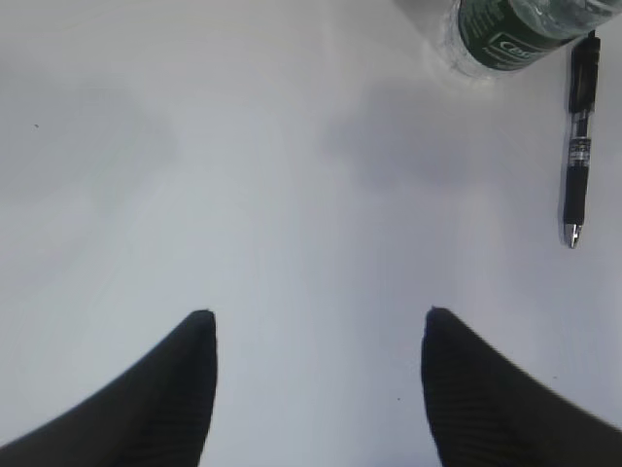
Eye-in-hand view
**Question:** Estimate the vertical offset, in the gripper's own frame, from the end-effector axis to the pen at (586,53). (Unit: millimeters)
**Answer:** 60 millimeters up

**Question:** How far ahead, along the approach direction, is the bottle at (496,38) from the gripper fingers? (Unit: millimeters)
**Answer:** approximately 178 millimeters

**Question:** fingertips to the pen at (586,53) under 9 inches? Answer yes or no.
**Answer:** no

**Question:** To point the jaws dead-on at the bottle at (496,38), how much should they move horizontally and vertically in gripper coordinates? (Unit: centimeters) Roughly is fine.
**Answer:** 10 centimeters to the right / 7 centimeters up

